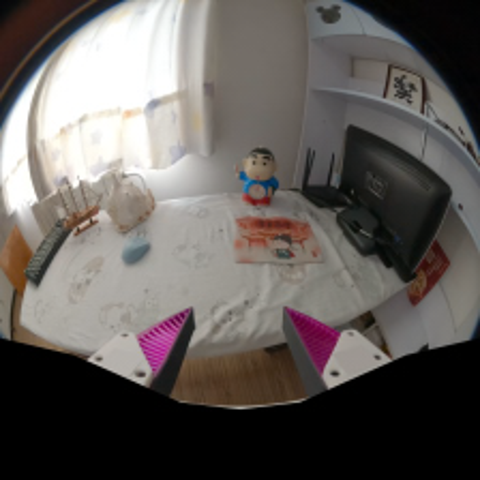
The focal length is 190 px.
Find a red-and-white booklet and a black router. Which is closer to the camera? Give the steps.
Red-and-white booklet: pixel (279, 238), depth ≈ 58.4 cm
Black router: pixel (324, 196), depth ≈ 75.6 cm
Depths: 58.4 < 75.6
Closer: red-and-white booklet
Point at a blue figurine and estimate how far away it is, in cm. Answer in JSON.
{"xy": [258, 178], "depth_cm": 62.2}
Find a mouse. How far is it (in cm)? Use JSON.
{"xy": [138, 251], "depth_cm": 47.6}
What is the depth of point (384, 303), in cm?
52.5
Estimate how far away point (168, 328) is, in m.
0.11
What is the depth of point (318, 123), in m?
0.78
